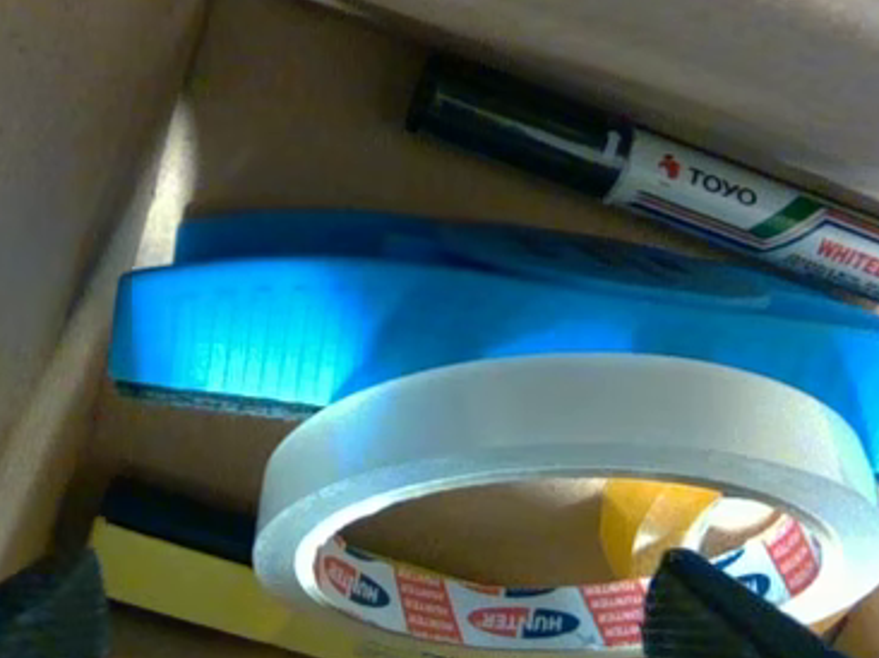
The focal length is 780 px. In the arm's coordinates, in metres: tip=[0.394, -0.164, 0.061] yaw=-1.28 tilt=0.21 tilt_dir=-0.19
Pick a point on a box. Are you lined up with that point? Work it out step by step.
Box: pixel (130, 54)
Spot straight below the gripper: (354, 546)
Gap right in the picture ≈ -0.027 m
Gap up in the picture ≈ 0.062 m
Picture right, in the arm's axes = (cos(yaw), sin(yaw)) = (cos(-1.28), sin(-1.28)) = (0.287, -0.958)
Picture up, in the arm's axes = (-sin(yaw), cos(yaw)) = (0.958, 0.287)
Move = gap right * picture right + gap up * picture up = -0.027 * (0.287, -0.958) + 0.062 * (0.958, 0.287) = (0.052, 0.044) m
Target = tip + move = (0.394, -0.164) + (0.052, 0.044) = (0.446, -0.120) m
Length of the move = sqrt(0.052^2 + 0.044^2) = 0.068 m
Lined up (within 0.02 m)? 0.068 >= 0.02, so no
